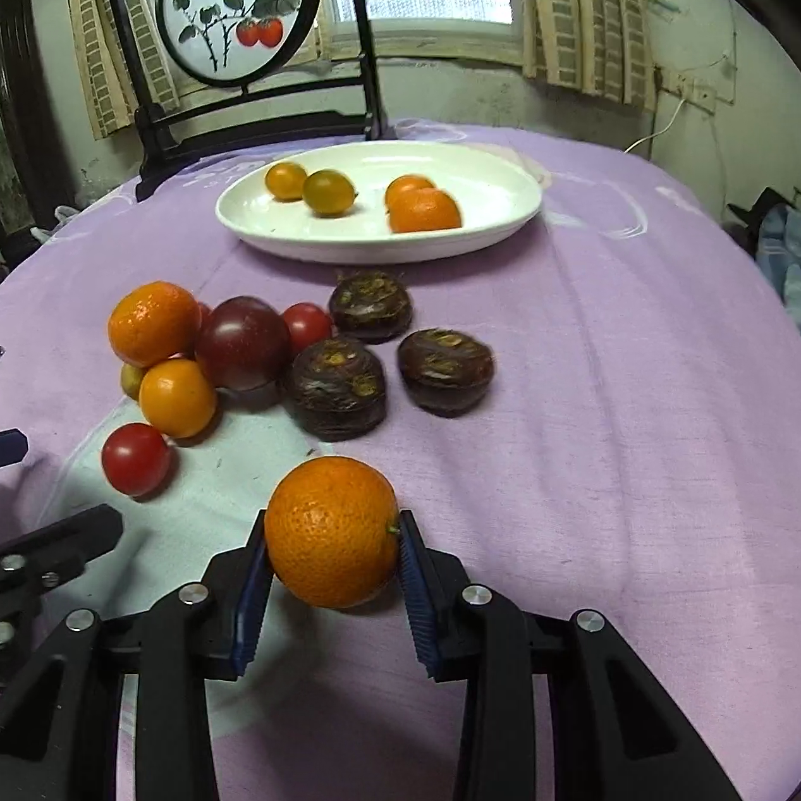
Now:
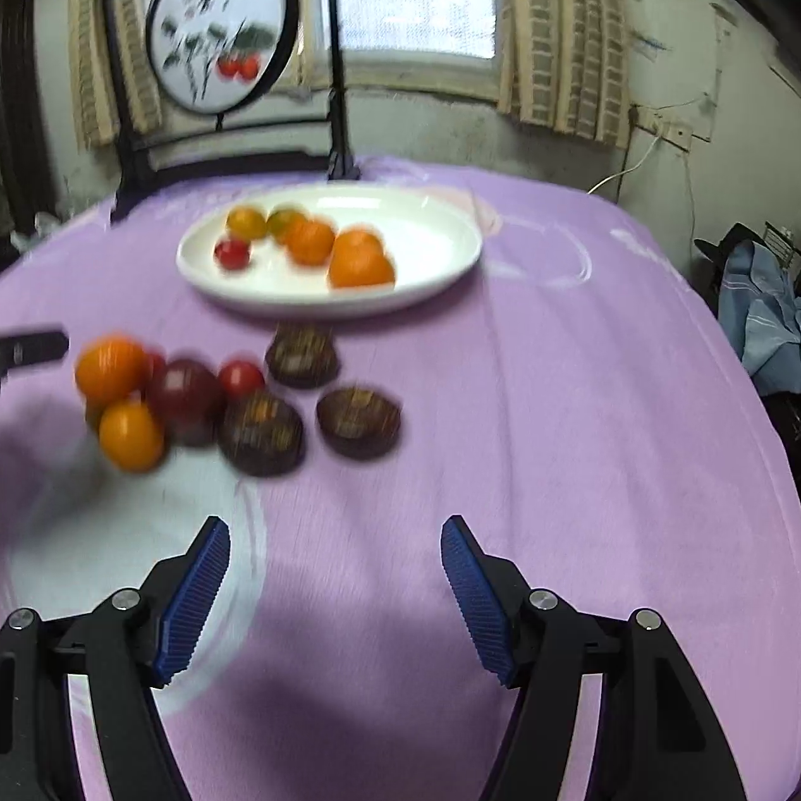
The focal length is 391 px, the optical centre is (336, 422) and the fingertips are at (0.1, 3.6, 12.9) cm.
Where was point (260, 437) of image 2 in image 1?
[338, 388]
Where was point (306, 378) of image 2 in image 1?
[380, 324]
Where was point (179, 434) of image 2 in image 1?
[235, 394]
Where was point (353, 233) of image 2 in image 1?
[408, 181]
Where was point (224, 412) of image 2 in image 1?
[290, 364]
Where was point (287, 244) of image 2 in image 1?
[336, 195]
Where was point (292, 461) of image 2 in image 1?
[374, 418]
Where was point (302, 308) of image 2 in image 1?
[365, 251]
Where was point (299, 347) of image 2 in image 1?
[369, 290]
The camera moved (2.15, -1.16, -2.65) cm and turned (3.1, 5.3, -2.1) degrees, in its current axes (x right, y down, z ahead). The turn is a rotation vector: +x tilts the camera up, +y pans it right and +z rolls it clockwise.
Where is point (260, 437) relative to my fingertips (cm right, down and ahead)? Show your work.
In image 1: (338, 388)
Lens distortion: small
With the camera's turn undone = (338, 388) rotated by (-3.1, -5.3, 2.1) degrees = (303, 409)
Parallax in x = 303 - 260 = 43 px
Pixels from centre = 303 - 336 = -33 px
Depth = (focal length · move right - pixels from centre · move ahead) / parallax = (391 · 2.15 - (-33) · (-2.65)) / 43 = (840.65 - 87.45) / 43 = 753.2 / 43 = 17.5 cm
Right of the camera = (x - centre x) · depth / focal length = (260 - 336) · 17.5 / 391 = -3.4 cm
Down from the camera = (y - centre y) · depth / focal length = (437 - 422) · 17.5 / 391 = 0.7 cm
From the fingertips = (right, down, depth) - fingertips = (-3.4, 0.7, 17.5) - (0.1, 3.6, 12.9) = (-3.5, -2.9, 4.6) cm
Between the fingers? no
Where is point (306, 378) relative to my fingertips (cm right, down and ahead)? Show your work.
In image 1: (380, 324)
Lens distortion: small
With the camera's turn undone = (380, 324) rotated by (-3.1, -5.3, 2.1) degrees = (346, 348)
Parallax in x = 346 - 306 = 40 px
Pixels from centre = 346 - 336 = 10 px
Depth = (focal length · move right - pixels from centre · move ahead) / parallax = (391 · 2.15 - 10 · (-2.65)) / 40 = (840.65 - (-26.5)) / 40 = 867.15 / 40 = 21.7 cm
Right of the camera = (x - centre x) · depth / focal length = (306 - 336) · 21.7 / 391 = -1.7 cm
Down from the camera = (y - centre y) · depth / focal length = (378 - 422) · 21.7 / 391 = -2.4 cm
From the fingertips = (right, down, depth) - fingertips = (-1.7, -2.4, 21.7) - (0.1, 3.6, 12.9) = (-1.8, -6.0, 8.8) cm
Between the fingers? no
